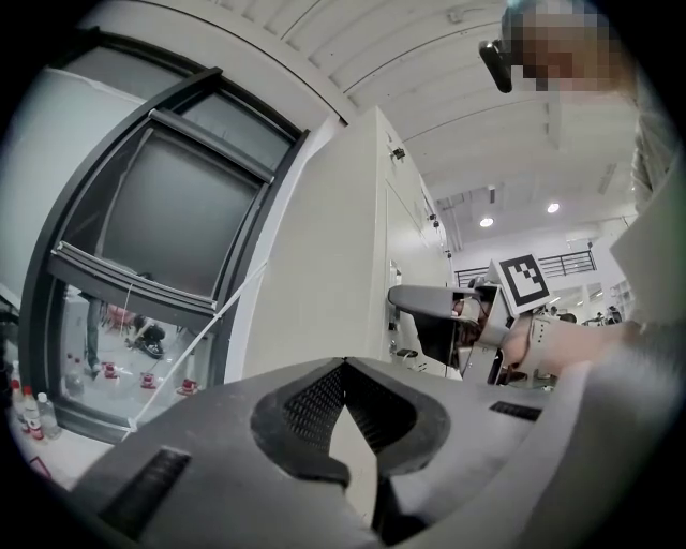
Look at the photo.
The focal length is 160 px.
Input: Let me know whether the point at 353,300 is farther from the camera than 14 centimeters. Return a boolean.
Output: true
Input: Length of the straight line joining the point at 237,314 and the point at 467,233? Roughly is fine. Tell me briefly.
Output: Best guess: 714 centimeters.
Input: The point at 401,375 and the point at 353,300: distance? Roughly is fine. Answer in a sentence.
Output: I get 13 centimeters.
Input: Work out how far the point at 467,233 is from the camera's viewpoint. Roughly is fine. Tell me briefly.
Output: Approximately 518 centimeters.
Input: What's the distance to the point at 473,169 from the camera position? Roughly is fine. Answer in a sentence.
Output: The camera is 125 centimeters from the point at 473,169.
